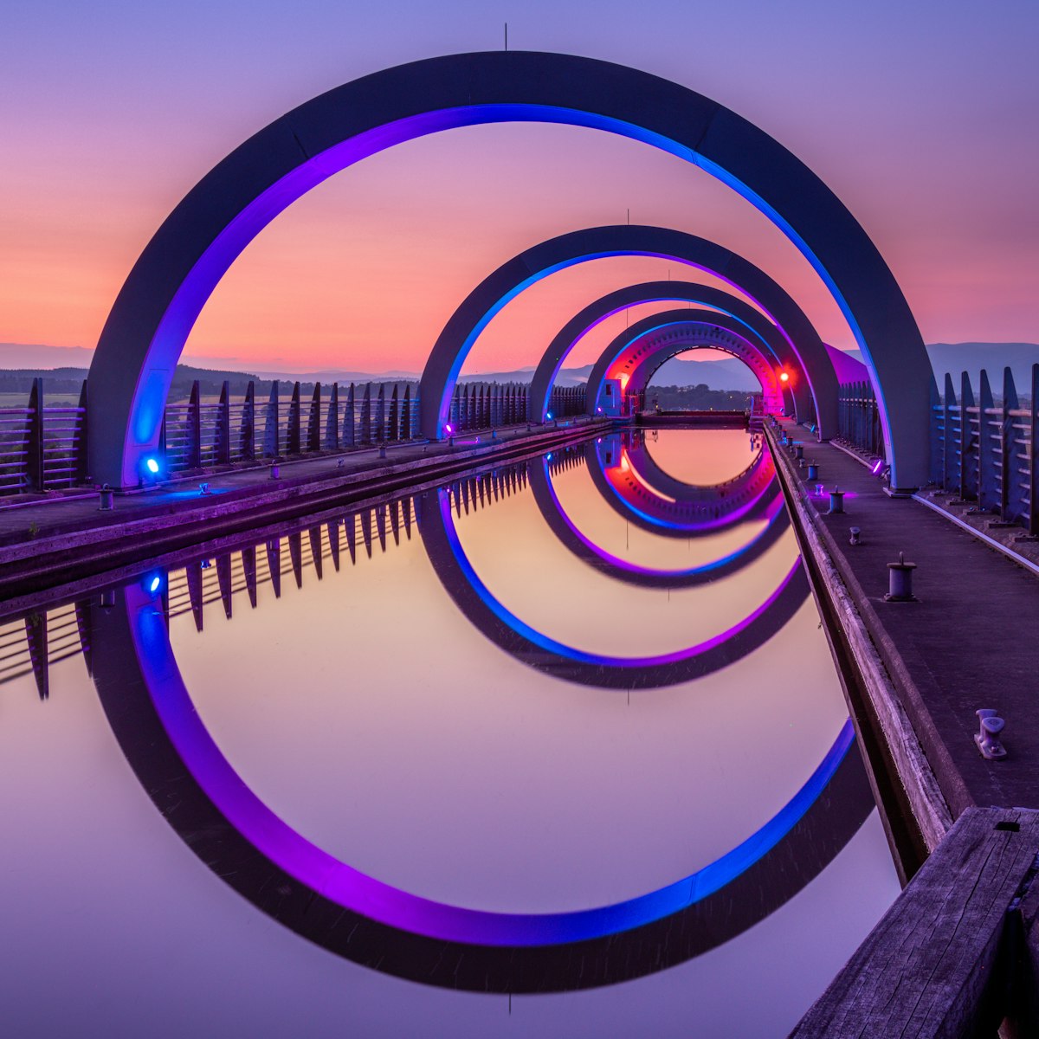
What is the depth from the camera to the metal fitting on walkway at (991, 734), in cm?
392.2
